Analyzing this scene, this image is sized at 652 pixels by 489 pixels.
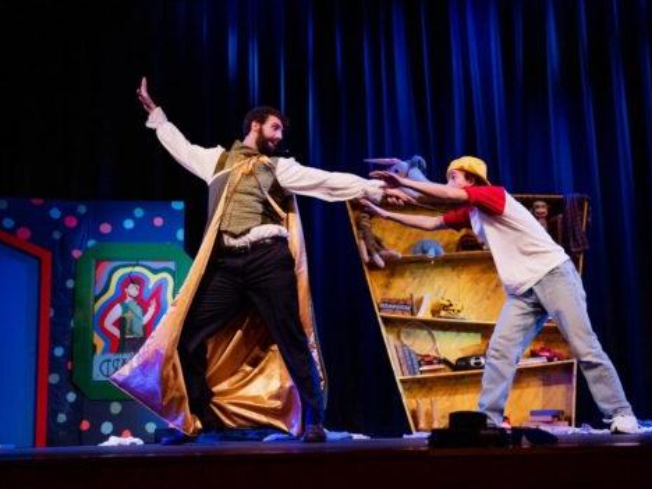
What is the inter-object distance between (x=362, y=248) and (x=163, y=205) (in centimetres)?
132

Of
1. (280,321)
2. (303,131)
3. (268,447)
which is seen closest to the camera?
(268,447)

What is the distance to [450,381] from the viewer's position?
4496 mm

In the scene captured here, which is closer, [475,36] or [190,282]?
[190,282]

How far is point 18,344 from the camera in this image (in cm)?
451

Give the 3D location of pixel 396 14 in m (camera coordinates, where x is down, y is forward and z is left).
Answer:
(-1.59, 5.28, -0.49)

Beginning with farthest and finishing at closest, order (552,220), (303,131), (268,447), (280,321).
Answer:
(303,131), (552,220), (280,321), (268,447)

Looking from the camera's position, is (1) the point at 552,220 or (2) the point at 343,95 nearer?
(1) the point at 552,220

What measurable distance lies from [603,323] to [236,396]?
2.27 meters

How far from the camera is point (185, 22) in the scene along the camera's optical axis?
5592mm

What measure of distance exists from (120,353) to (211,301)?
1.33 meters

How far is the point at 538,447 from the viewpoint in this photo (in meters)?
1.83

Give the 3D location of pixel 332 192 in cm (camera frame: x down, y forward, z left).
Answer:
(-24, 357, -3)

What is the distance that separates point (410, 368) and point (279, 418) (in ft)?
3.19

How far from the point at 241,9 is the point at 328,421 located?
3.00 meters

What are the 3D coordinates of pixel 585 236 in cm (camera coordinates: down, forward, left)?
(-5, 430, -148)

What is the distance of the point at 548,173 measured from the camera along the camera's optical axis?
4.85 m

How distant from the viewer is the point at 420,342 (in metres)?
4.57

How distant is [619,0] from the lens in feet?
16.3

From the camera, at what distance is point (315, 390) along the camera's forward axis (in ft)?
11.0

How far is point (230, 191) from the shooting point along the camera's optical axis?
3.62m

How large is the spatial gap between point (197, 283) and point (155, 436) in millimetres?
1028

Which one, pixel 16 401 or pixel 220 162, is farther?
pixel 16 401
